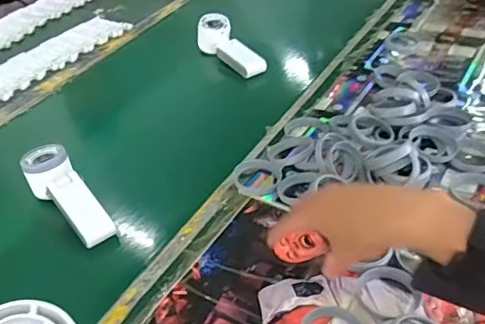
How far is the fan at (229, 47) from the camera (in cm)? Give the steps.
Endpoints: (200, 18), (252, 77)
Real span ~ 14.3 cm
Apparent span = sqrt((252 - 200)**2 + (77 - 18)**2) = 79 px
Focal length ~ 500 px
Distance = focal length * real span / apparent span = 500 * 14.3 / 79 = 90.5 cm
